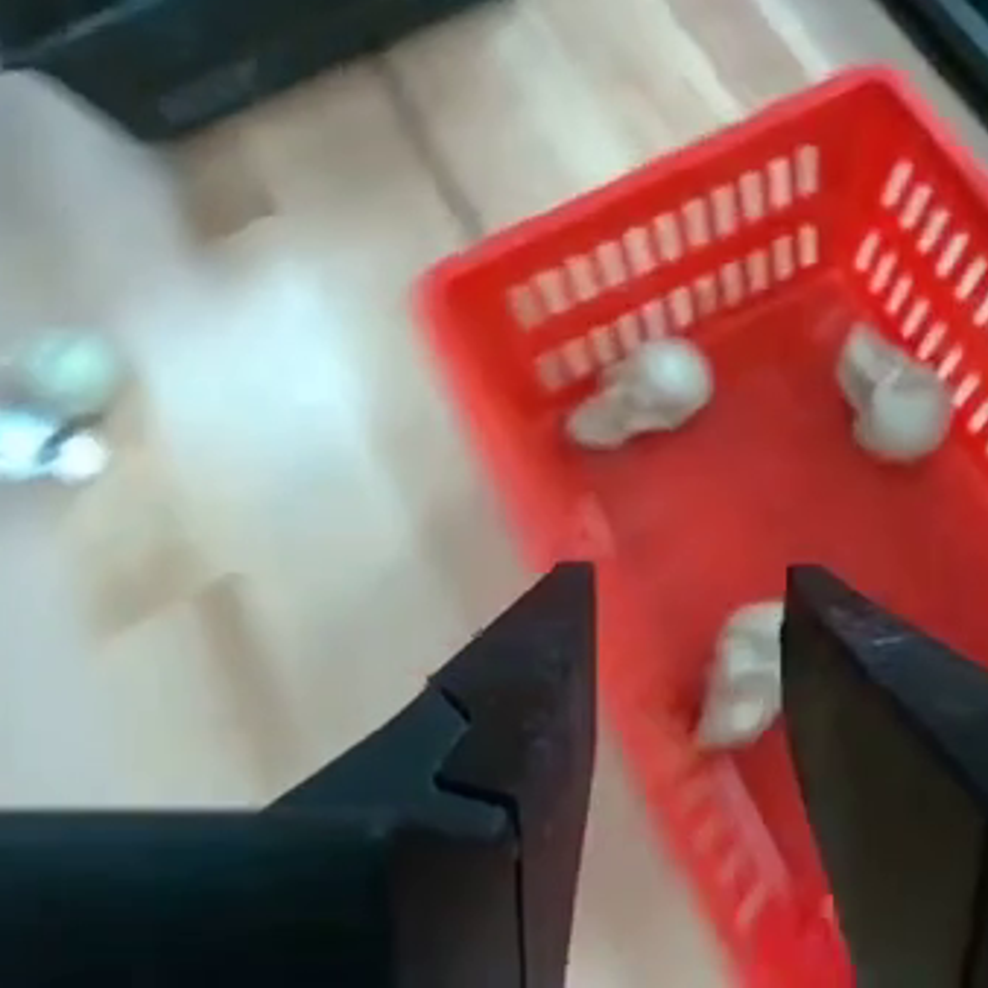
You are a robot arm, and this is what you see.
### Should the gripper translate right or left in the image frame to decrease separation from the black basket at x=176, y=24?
left

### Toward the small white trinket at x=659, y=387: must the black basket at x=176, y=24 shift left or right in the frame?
right

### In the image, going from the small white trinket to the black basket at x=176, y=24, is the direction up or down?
up

